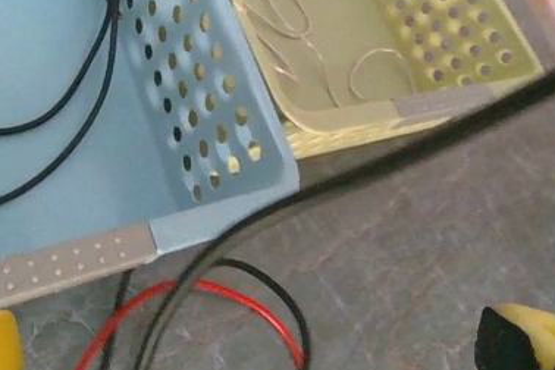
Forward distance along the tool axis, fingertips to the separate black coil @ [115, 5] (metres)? 0.21 m
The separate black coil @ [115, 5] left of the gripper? yes
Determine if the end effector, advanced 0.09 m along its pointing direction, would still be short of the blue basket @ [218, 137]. yes
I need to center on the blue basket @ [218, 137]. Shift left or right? left
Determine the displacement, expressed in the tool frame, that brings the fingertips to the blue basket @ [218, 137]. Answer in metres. 0.01 m to the left, 0.04 m down, 0.15 m forward
